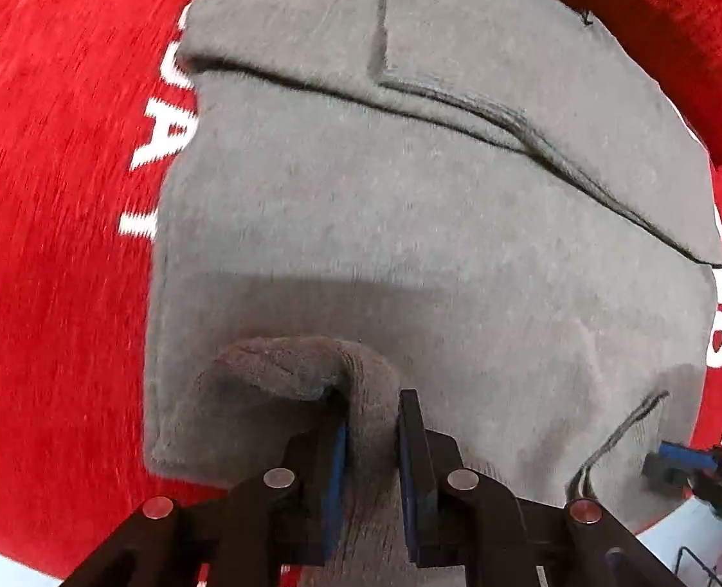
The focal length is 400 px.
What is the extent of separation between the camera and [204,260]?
0.517 feet

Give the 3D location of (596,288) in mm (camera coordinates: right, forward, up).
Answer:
(146, 216, 3)

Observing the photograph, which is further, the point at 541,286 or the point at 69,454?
the point at 541,286

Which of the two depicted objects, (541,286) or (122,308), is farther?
(541,286)

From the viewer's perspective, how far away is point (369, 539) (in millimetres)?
119

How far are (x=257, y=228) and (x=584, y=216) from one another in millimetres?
192

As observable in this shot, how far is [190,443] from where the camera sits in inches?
5.47

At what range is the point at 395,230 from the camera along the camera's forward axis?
0.582 ft

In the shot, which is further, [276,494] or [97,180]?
[97,180]

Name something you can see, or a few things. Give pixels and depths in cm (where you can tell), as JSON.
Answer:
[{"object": "grey knit garment", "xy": [424, 170], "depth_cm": 18.4}, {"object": "red blanket", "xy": [0, 196]}]

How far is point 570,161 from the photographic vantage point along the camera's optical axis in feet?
0.666

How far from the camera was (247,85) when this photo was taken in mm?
163

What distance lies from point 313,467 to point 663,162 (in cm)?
34.8

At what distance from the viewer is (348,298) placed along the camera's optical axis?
0.556 ft

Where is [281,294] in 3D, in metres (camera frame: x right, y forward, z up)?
(-0.033, 0.164, -0.001)

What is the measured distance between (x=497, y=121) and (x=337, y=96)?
0.086m

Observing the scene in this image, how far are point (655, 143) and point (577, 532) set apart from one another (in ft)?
1.079

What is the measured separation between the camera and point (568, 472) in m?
0.189
